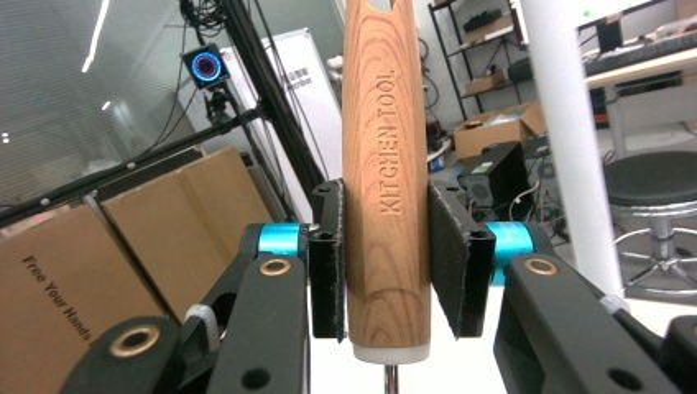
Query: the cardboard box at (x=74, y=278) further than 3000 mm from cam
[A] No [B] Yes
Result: [A]
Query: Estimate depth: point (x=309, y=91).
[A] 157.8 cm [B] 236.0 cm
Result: [B]
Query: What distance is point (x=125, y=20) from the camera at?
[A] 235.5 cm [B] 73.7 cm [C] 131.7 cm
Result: [A]
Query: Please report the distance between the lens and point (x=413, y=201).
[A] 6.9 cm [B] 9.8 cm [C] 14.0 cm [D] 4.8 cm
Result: [B]
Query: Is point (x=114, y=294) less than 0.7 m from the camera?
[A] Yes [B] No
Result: [B]
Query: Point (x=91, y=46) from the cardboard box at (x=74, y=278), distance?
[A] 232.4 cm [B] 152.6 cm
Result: [B]
